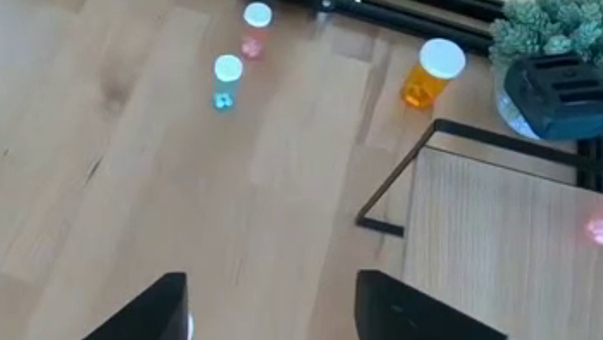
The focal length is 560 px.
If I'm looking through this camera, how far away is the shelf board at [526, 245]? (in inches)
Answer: 16.2 inches, roughly.
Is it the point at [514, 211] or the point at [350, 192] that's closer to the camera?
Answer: The point at [514, 211], I think.
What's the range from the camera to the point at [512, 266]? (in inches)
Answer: Somewhere near 15.9 inches.
